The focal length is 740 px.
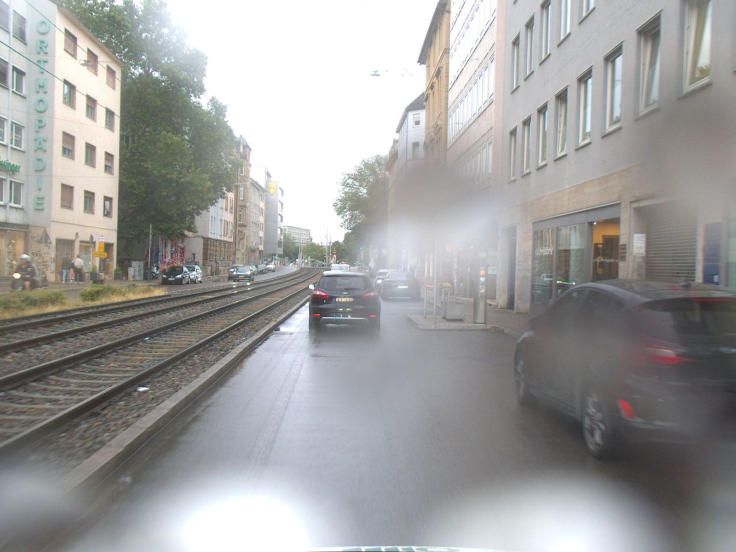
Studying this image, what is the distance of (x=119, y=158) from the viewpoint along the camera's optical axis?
196ft

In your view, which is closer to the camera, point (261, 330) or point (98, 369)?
point (98, 369)

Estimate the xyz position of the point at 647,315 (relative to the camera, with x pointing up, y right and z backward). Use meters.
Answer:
(-0.31, 2.28, -6.07)

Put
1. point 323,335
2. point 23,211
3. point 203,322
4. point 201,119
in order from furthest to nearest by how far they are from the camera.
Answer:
point 201,119 > point 23,211 > point 203,322 > point 323,335

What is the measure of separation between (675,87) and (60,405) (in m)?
12.3

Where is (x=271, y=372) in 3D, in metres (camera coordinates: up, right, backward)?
(-1.39, -1.45, -11.18)

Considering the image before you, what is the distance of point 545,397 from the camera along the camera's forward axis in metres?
8.06

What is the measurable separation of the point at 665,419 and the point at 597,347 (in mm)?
782

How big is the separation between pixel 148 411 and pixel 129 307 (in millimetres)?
17791

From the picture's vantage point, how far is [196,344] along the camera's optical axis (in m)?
15.5

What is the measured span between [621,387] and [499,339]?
11593 mm

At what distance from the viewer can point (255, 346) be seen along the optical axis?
14369 millimetres

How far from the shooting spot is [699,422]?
5.20 m

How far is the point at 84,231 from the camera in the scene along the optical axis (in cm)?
5217

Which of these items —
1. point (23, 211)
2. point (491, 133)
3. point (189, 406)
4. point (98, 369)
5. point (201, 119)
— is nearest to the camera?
point (189, 406)

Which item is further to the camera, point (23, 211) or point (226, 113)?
point (226, 113)

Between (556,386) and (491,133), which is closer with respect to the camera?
(556,386)

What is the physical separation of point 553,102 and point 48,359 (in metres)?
16.8

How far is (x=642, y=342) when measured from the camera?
5.96m

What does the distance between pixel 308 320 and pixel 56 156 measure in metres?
35.5

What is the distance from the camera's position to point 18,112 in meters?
44.7

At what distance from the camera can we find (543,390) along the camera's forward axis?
324 inches

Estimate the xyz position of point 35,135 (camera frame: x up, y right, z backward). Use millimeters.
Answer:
(8414, -20779, -46253)
